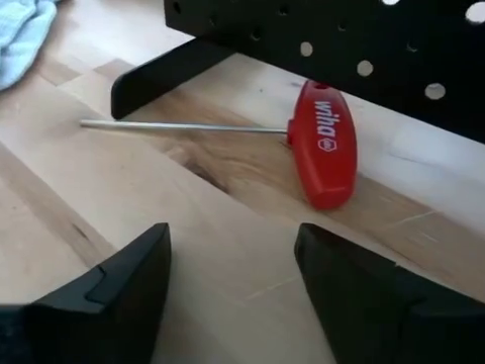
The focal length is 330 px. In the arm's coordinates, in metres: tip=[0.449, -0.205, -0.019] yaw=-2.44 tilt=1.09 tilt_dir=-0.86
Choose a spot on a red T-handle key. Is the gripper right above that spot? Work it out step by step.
Red T-handle key: pixel (322, 146)
Where the gripper would land: (237, 239)
Offset right in the picture ~ 0.028 m
Offset up in the picture ~ 0.024 m
Picture right, in the arm's axes = (cos(yaw), sin(yaw)) = (cos(-2.44), sin(-2.44)) = (-0.764, -0.645)
Picture up, in the arm's axes = (-sin(yaw), cos(yaw)) = (0.645, -0.764)
Move = offset right * picture right + offset up * picture up = 0.028 * (-0.764, -0.645) + 0.024 * (0.645, -0.764) = (-0.006, -0.036) m
Goal = tip + move = (0.449, -0.205) + (-0.006, -0.036) = (0.443, -0.241) m
Length of the move = sqrt((-0.006)**2 + (-0.036)**2) = 0.036 m
Lined up (within 0.02 m)? 0.036 >= 0.02, so no
